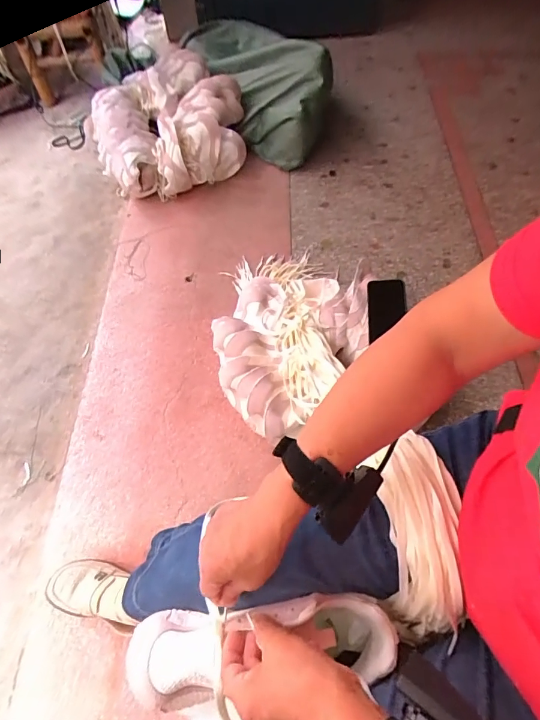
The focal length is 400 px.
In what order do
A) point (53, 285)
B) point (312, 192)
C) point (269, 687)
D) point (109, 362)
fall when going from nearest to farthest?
point (269, 687)
point (109, 362)
point (53, 285)
point (312, 192)

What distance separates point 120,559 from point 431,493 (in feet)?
2.13

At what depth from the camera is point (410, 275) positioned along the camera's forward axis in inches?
43.32

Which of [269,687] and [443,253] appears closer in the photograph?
[269,687]

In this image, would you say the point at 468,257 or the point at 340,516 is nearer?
the point at 340,516

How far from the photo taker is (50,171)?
1.37 m

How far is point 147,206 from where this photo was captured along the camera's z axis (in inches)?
49.03

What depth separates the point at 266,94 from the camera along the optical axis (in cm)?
132.6

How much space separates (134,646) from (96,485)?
1.715ft

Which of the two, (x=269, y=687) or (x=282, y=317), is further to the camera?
(x=282, y=317)

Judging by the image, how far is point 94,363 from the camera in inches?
39.39

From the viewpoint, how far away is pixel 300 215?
1216 millimetres

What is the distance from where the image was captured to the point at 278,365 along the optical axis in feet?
2.61

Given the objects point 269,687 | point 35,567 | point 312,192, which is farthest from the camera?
point 312,192

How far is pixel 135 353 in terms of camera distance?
1008 mm

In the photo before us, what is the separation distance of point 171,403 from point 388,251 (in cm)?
72.8

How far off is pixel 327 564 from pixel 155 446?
0.58m

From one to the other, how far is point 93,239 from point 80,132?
554 mm

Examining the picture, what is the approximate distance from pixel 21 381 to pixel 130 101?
3.182ft

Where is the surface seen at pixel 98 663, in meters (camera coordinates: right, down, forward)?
(-0.302, 0.534, 0.702)

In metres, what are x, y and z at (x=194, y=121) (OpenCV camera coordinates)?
(-0.222, -0.697, 1.166)

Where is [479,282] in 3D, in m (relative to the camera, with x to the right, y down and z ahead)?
(0.139, -0.052, 0.265)

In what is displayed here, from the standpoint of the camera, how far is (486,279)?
0.26 metres
